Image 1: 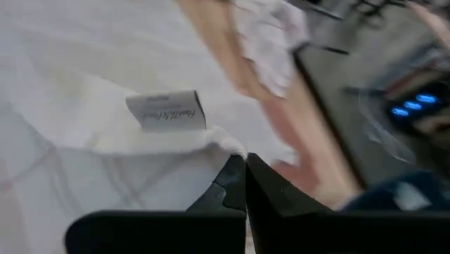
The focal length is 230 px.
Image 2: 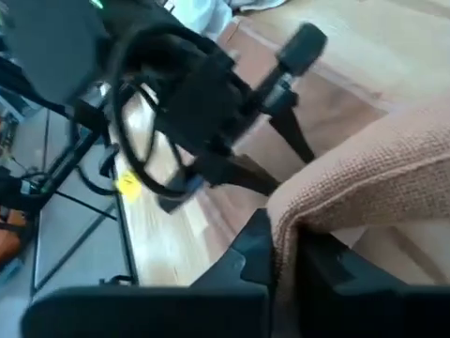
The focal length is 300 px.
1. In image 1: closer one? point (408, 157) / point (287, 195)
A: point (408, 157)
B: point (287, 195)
B
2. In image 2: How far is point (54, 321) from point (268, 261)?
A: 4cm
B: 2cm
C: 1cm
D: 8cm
A
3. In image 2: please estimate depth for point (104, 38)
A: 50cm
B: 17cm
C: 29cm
B
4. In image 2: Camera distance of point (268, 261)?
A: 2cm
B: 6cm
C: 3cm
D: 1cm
B
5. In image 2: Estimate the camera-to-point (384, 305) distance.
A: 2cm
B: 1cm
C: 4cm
C
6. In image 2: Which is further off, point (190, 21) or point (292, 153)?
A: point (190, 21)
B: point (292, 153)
A
